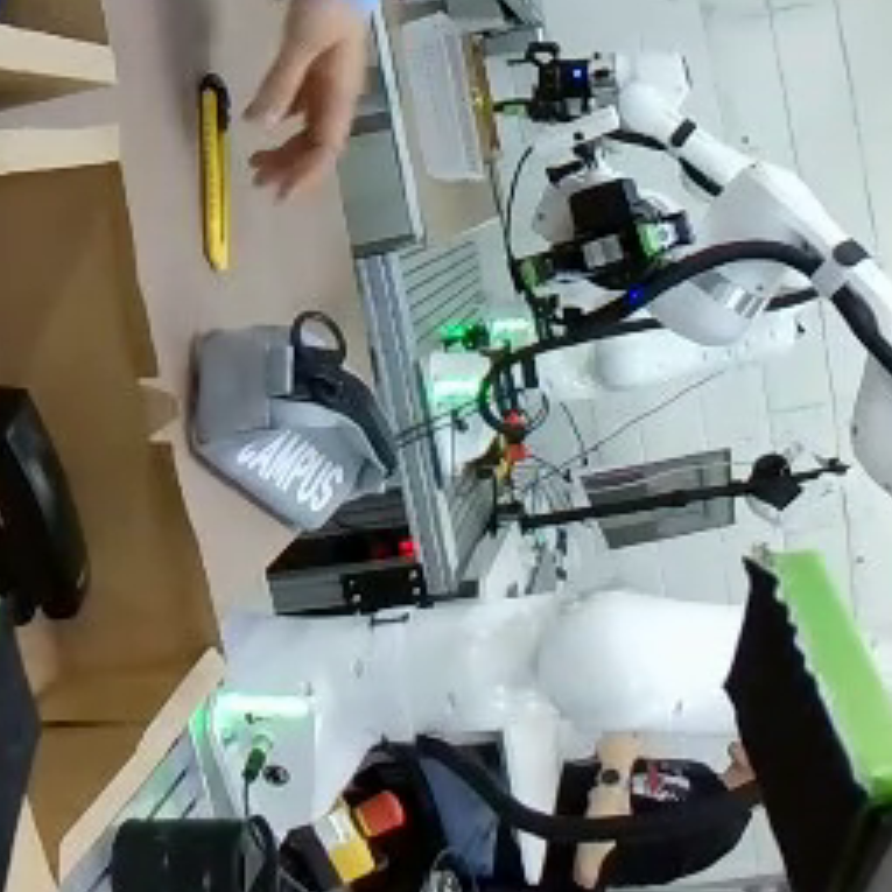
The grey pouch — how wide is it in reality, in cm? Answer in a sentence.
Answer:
The breadth of the grey pouch is about 10.7 cm.
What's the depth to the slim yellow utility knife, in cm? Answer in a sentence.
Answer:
The range from the camera to the slim yellow utility knife is 87.7 cm.
